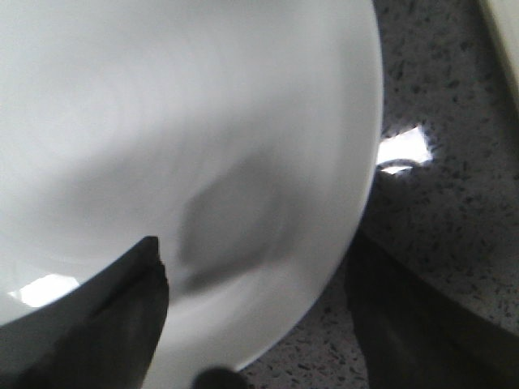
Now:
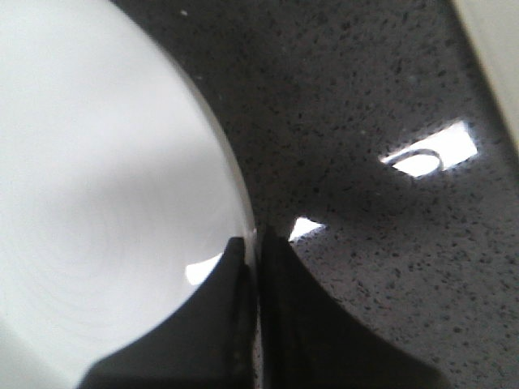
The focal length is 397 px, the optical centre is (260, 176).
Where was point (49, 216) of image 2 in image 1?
out of view
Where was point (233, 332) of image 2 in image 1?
on the gripper
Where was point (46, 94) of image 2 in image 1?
out of view
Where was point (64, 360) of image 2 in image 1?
out of view
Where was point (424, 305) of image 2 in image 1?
hidden
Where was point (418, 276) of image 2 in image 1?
hidden
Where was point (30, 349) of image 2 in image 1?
out of view
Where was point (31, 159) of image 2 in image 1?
out of view
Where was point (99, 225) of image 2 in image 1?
out of view
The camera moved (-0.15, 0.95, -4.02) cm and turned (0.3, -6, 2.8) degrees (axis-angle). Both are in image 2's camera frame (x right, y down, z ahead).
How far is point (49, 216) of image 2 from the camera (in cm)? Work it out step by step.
Match in image 1: out of view, so can't triangulate
Depth by eye ≈ 15.1 cm
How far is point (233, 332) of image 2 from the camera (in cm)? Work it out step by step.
Match in image 1: it moves with the camera, so can't triangulate
Depth by eye ≈ 7.0 cm
